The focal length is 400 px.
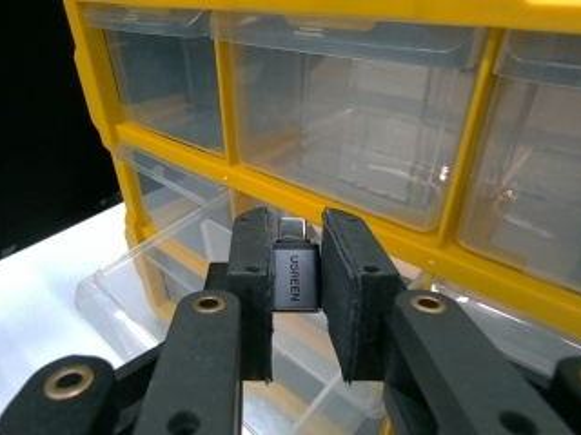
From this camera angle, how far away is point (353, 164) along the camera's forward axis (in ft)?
0.60

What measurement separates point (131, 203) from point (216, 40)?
7.36 inches

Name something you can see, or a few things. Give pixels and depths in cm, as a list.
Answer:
- small grey adapter (296, 278): 9.6 cm

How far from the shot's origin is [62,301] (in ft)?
1.40

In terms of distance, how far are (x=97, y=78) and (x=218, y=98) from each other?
119 millimetres

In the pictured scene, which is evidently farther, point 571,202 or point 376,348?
point 571,202

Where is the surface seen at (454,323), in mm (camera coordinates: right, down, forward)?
(27, 18, 67)

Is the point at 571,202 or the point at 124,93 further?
the point at 124,93

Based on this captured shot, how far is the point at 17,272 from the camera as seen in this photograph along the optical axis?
465 mm

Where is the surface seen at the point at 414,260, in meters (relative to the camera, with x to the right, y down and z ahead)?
(0.053, 0.018, 0.173)

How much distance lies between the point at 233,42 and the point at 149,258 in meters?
0.11

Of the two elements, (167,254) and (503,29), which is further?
(167,254)

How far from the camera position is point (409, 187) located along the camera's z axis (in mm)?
168

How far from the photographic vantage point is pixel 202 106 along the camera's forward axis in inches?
9.05

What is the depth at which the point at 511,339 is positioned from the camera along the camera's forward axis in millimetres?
155

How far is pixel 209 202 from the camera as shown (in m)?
0.23

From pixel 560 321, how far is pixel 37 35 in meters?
1.09

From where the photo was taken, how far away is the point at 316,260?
99mm
